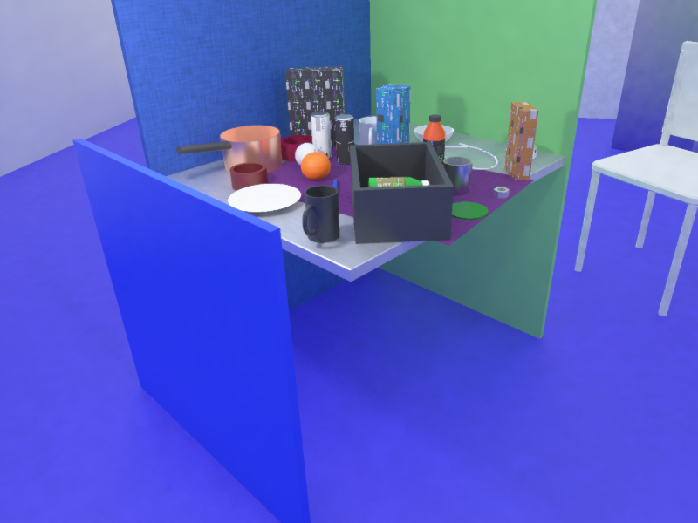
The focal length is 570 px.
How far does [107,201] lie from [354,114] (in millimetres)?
981

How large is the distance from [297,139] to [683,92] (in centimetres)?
150.7

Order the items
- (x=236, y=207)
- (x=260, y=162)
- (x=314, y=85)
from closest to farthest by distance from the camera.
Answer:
(x=236, y=207), (x=260, y=162), (x=314, y=85)

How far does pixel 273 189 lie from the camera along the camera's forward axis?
4.751 ft

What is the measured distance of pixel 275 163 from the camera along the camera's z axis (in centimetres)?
160.1

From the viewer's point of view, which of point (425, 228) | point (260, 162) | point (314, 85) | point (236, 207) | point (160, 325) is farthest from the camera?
point (314, 85)

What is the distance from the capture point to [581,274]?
2.302 metres

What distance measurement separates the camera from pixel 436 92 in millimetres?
1867

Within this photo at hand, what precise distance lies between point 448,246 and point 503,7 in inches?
32.39

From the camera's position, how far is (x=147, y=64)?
1457 millimetres

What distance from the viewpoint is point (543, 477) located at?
1435 mm

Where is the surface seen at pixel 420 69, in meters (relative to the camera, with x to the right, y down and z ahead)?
(0.239, -0.639, 1.877)

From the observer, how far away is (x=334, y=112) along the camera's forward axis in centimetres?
173.4

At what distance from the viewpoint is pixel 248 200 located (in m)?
1.404

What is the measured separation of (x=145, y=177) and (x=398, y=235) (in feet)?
1.771

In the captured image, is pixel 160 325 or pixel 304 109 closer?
pixel 160 325

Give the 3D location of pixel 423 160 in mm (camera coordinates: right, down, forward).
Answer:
(185, -250, 1403)

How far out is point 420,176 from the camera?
4.666 feet

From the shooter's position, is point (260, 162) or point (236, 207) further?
point (260, 162)

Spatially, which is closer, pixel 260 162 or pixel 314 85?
pixel 260 162

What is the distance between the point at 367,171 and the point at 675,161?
1359 mm

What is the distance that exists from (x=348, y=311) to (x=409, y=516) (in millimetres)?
892

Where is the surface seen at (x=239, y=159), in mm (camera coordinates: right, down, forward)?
(-302, -283, 1557)
